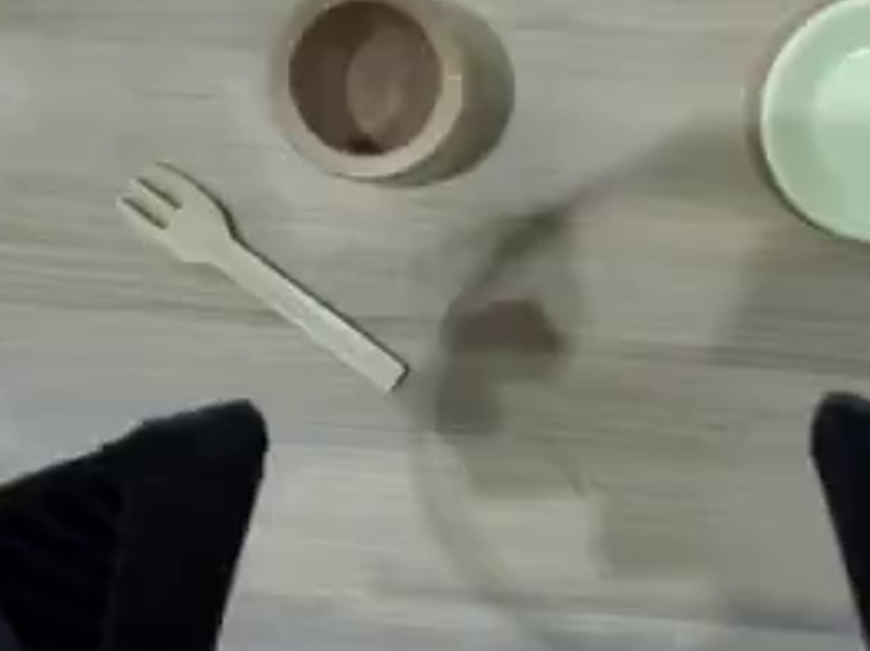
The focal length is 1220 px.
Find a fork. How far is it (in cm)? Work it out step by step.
Position in the image: (260, 283)
Opposite edges: (130, 179), (405, 376)
Size in the image = √((405 − 130)² + (376 − 179)²) = 338 px
Physical size ≈ 11.6 cm
Depth = focal length × physical size / size in the image = 1220 × 11.6 / 338 = 41.9 cm
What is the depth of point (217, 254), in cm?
41.2
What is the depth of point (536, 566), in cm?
41.8
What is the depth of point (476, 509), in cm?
41.8
